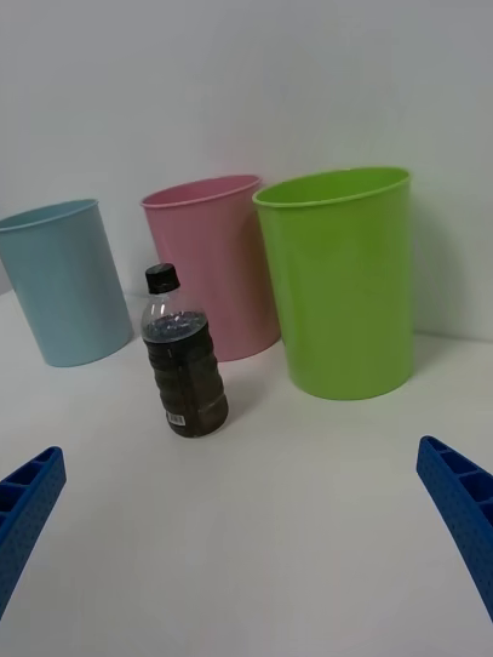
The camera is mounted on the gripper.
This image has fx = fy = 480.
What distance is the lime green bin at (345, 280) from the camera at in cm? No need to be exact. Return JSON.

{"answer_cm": 46}

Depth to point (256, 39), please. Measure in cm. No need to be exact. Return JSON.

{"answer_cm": 58}

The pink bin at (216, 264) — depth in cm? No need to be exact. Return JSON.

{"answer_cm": 59}

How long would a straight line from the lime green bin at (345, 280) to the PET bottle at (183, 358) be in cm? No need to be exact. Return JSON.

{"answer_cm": 17}

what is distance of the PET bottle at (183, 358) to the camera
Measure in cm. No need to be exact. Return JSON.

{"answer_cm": 47}

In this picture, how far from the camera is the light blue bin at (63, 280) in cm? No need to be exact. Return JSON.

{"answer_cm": 66}

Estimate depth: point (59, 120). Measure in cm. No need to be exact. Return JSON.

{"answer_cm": 84}

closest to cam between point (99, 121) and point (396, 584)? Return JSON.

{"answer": "point (396, 584)"}

